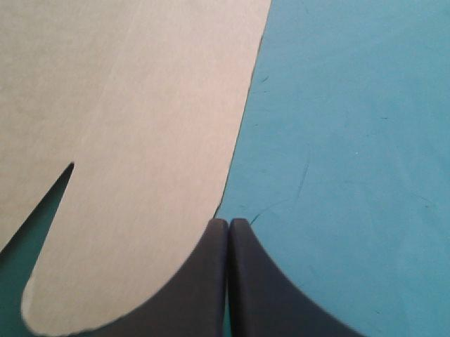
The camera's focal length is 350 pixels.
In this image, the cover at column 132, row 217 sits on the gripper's left.
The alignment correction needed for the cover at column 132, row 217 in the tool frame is 5.9 cm to the left and 4.1 cm down.
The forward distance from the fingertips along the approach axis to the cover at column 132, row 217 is 8.5 cm.
